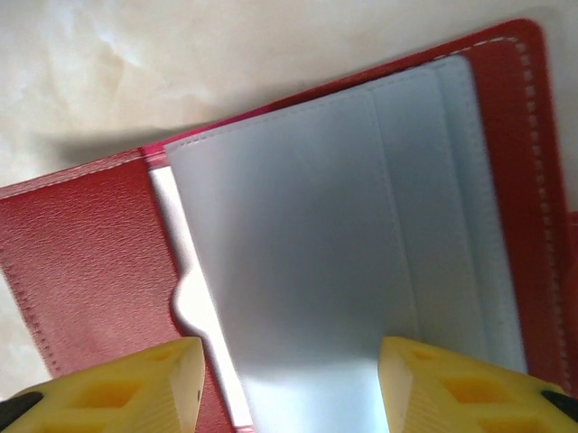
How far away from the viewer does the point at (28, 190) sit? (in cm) about 11.2 cm
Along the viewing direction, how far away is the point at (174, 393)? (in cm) about 7.4 cm
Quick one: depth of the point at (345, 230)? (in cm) about 8.9 cm
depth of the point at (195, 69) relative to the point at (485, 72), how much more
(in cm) about 2.6 cm
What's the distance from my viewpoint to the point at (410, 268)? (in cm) about 8.7 cm
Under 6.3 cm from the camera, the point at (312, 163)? no
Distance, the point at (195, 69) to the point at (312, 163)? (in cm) about 4.4 cm
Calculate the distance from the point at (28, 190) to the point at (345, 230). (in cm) about 10.0 cm
